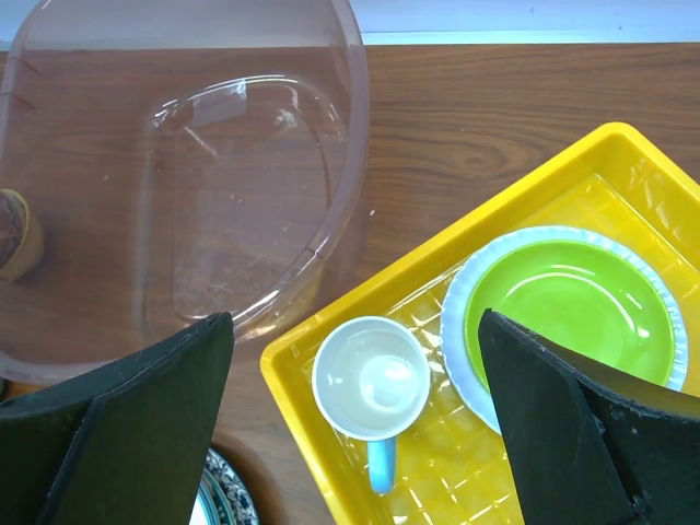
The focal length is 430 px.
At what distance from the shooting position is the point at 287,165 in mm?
493

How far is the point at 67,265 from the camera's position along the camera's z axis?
1.697 feet

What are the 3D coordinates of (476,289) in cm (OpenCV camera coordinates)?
(10.0, 1.7, 36.7)

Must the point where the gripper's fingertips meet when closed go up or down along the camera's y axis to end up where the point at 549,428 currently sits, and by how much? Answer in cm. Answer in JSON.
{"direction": "down", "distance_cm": 1.7}

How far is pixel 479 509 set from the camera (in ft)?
1.13

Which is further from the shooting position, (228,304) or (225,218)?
(225,218)

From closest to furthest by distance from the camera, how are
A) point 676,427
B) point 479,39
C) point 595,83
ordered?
1. point 676,427
2. point 595,83
3. point 479,39

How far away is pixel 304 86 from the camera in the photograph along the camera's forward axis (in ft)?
1.68

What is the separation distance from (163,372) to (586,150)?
381 mm

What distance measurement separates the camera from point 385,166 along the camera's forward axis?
1.532 feet

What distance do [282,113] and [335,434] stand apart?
36.8cm

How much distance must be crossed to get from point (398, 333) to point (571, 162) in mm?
216

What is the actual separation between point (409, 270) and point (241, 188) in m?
0.24

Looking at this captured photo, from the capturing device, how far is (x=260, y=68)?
0.53 m

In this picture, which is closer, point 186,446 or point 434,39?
point 186,446

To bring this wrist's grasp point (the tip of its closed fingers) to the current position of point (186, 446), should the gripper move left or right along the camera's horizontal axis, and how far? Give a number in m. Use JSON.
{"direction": "left", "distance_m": 0.043}

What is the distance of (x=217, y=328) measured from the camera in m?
0.13

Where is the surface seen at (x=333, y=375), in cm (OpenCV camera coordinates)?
(-1.9, 8.1, 32.7)

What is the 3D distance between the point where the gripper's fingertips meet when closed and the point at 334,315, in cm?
21.6

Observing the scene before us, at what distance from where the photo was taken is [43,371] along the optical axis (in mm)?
288

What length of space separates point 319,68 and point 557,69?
26.4cm

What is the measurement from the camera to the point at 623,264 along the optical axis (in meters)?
0.34

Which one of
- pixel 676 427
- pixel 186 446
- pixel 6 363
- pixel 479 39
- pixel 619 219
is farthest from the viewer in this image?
pixel 479 39

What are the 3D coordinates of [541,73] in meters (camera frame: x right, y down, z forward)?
(0.201, -0.214, 0.467)

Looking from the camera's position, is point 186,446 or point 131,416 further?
point 186,446

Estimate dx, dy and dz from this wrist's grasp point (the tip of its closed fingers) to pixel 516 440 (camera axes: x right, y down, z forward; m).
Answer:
(0.044, 0.028, -0.035)

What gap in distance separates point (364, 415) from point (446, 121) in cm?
31.9
